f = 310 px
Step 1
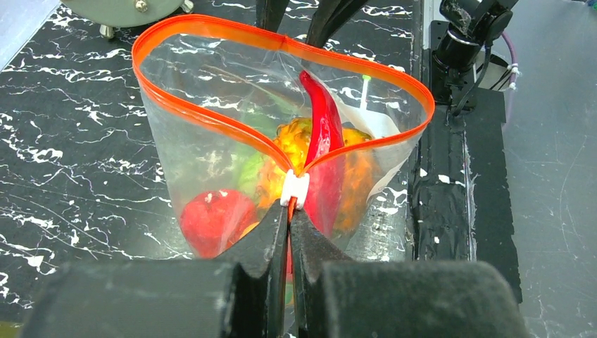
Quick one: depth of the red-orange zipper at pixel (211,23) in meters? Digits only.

0.184

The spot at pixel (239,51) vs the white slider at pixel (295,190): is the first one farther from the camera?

Yes.

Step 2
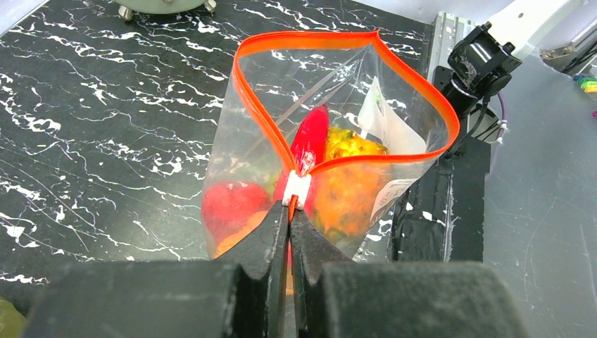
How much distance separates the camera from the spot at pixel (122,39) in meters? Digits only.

0.538

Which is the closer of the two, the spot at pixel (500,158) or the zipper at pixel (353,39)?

zipper at pixel (353,39)

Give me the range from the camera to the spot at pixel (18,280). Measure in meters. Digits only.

0.339

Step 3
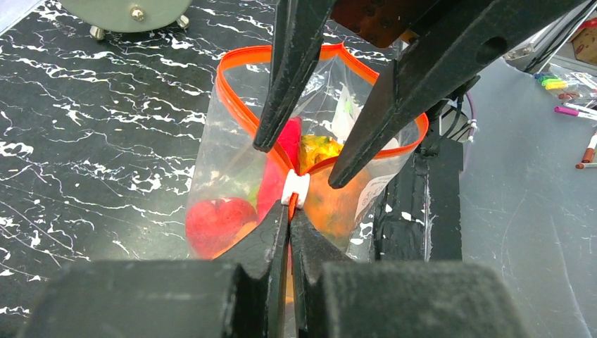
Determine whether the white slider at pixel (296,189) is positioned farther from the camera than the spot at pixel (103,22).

No.

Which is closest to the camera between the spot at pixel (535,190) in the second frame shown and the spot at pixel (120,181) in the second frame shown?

spot at pixel (120,181) in the second frame shown

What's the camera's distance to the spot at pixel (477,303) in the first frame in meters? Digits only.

0.031

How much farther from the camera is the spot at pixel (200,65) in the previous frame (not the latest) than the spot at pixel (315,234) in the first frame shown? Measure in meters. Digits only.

0.429

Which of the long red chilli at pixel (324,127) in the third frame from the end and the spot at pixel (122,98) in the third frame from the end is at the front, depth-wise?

long red chilli at pixel (324,127) in the third frame from the end

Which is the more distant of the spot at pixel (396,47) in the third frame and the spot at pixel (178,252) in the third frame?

spot at pixel (396,47) in the third frame

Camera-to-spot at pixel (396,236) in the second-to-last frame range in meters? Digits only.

0.429

